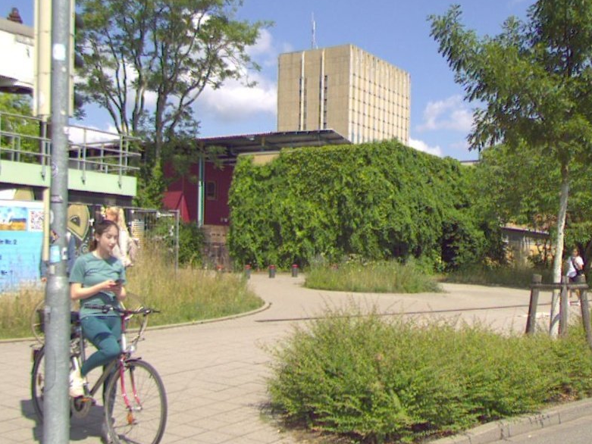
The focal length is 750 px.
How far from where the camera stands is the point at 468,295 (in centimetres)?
2197

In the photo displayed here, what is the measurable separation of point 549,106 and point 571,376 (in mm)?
2706

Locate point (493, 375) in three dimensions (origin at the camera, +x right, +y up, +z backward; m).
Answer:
(1.78, -1.32, -6.65)

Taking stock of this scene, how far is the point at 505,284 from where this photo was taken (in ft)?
93.7

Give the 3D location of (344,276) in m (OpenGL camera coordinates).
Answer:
(1.54, -1.66, -23.48)

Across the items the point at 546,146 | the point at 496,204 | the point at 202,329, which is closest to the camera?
the point at 546,146

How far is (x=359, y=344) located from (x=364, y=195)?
2699 cm

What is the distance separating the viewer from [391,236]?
108 feet

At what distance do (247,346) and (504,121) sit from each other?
4.52 m

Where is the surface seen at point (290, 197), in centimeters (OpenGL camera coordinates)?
(-21, 111, -3569)

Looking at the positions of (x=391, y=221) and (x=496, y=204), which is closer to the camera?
(x=496, y=204)

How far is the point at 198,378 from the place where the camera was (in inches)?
324

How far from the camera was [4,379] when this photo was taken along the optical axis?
7853mm

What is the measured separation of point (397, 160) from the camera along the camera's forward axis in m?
33.3

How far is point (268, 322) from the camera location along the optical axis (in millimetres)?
13190

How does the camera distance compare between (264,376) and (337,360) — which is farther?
(264,376)

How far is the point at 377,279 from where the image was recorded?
2304cm

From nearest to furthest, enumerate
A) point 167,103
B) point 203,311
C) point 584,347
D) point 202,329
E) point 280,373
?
point 280,373, point 584,347, point 202,329, point 203,311, point 167,103

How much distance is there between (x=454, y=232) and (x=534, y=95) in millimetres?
28196

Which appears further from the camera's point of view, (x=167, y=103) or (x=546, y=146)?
(x=167, y=103)

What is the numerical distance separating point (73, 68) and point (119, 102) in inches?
1531

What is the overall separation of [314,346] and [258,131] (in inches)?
1817

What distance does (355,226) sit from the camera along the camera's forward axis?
3308cm
